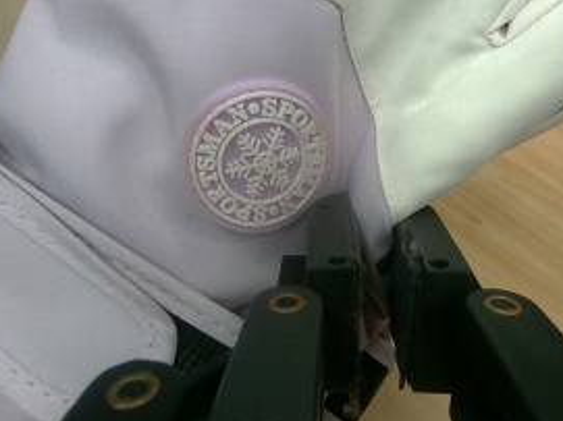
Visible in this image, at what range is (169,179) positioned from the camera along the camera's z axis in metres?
0.09

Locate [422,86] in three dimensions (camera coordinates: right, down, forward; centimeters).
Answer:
(2.8, -2.5, 8.8)

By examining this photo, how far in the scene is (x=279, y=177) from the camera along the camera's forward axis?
0.303 ft

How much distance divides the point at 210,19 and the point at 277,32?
1.2 centimetres

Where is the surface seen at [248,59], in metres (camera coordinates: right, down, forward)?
(-0.006, -0.029, 0.086)

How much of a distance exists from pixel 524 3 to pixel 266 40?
51mm

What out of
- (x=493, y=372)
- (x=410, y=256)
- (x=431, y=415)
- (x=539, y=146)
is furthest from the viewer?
(x=539, y=146)

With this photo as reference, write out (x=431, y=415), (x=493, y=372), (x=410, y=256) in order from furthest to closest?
(x=431, y=415) > (x=410, y=256) > (x=493, y=372)

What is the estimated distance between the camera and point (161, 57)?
86mm

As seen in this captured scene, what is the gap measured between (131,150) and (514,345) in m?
0.07

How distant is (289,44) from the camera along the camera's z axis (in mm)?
86

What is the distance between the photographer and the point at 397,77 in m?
0.09

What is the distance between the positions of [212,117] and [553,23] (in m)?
0.07

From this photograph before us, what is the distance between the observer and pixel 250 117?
3.45 inches

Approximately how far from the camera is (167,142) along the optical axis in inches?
3.55

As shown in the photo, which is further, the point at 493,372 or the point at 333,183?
the point at 333,183

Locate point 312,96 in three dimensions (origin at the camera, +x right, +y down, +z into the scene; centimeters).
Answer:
(0.6, -2.2, 8.9)

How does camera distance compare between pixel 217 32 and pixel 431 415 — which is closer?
pixel 217 32

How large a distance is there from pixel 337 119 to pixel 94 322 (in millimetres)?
59

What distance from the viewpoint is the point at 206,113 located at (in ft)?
0.29

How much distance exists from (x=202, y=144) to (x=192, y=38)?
19mm

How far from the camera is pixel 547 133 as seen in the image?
0.34 metres

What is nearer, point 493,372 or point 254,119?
point 493,372
